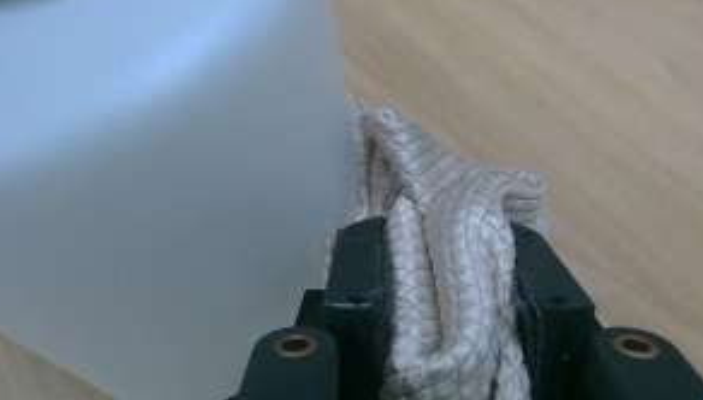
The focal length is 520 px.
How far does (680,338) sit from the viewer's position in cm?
14.8

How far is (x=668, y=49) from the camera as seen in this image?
0.728 ft

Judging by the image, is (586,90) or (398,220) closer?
(398,220)

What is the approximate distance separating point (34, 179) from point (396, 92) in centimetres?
17.3

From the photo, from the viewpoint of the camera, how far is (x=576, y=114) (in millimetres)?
206

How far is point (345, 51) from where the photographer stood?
24.5cm

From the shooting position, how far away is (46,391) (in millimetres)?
166

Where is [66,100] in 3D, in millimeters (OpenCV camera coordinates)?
(-34, -12, 66)

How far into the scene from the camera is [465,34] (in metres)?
0.24

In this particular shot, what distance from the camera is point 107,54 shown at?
6.9cm

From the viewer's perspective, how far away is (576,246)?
6.74 inches

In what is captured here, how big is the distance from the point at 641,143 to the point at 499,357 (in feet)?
0.50

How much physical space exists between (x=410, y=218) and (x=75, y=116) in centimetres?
6.0

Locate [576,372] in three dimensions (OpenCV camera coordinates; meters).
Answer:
(0.033, 0.025, 0.073)

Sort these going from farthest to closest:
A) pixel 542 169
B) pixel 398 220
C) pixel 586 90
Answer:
pixel 586 90 → pixel 542 169 → pixel 398 220

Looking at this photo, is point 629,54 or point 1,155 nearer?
point 1,155
